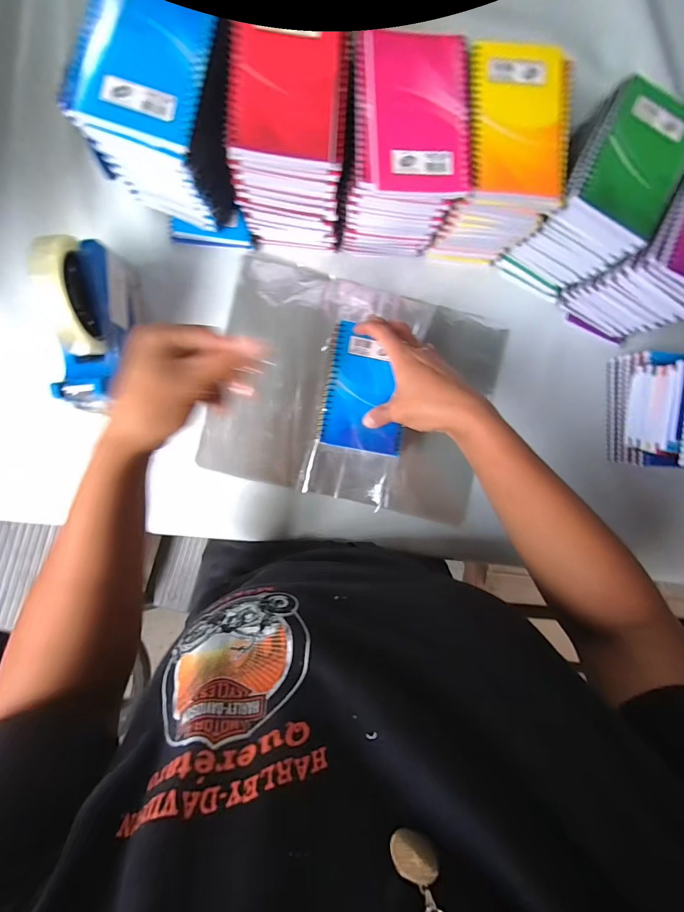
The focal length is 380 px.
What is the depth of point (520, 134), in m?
0.326
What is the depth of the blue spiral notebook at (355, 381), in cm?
40.1
